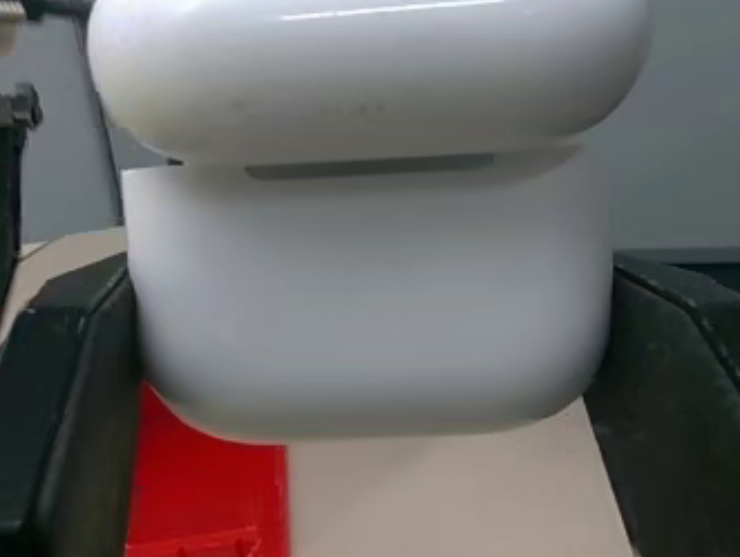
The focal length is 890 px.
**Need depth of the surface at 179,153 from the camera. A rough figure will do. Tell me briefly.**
8 cm or so.

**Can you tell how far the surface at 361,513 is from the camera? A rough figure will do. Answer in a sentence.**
That's 28 cm.

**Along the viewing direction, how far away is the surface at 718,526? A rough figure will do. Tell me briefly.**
Somewhere near 7 cm.

